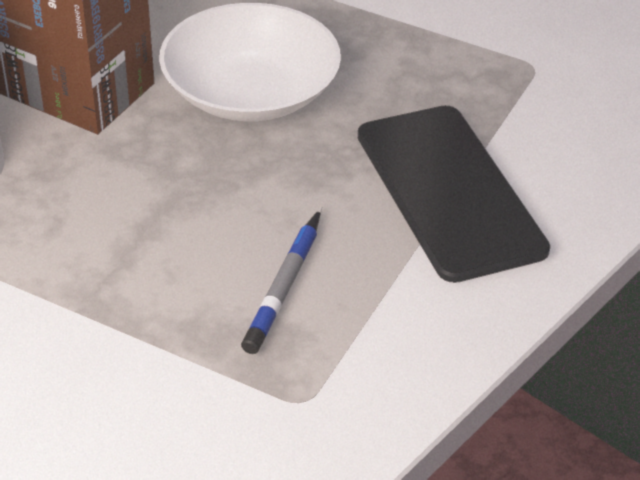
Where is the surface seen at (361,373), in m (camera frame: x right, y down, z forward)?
(0.023, 0.075, 0.789)

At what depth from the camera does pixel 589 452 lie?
1937mm

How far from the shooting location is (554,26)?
1.032 m

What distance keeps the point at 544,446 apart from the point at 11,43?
1217 millimetres

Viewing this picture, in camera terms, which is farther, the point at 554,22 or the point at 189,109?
the point at 554,22

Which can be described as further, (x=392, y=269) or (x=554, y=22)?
(x=554, y=22)

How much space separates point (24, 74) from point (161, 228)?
0.155 metres

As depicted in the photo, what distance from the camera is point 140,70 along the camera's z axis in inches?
37.33

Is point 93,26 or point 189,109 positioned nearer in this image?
point 93,26

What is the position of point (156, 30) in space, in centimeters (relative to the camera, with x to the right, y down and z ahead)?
(-11.8, -15.1, 101.8)

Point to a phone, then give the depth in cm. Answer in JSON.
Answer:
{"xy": [452, 194], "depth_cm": 88.5}

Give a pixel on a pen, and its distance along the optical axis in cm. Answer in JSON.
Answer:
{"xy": [281, 286], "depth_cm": 82.1}

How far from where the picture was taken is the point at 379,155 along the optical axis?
0.910m

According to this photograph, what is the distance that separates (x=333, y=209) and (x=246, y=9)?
0.186m

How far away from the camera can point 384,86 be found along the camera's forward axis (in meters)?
0.976

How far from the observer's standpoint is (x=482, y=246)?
852mm

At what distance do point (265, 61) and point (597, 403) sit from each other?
1.077 metres

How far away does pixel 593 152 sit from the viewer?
93.1 centimetres

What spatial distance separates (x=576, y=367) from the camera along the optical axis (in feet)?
6.257
